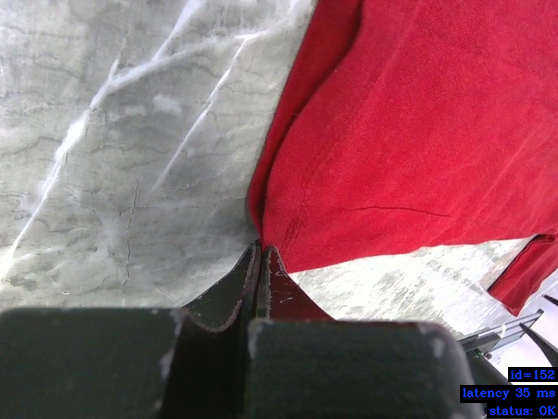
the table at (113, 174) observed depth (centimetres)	11.2
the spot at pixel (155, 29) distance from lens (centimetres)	9.5
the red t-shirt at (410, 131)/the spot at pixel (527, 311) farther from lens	spot at pixel (527, 311)
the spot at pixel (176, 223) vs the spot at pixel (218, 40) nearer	spot at pixel (218, 40)
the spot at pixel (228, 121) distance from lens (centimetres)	12.1
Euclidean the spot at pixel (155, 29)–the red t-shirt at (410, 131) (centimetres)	12.8
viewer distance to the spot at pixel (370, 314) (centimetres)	27.0
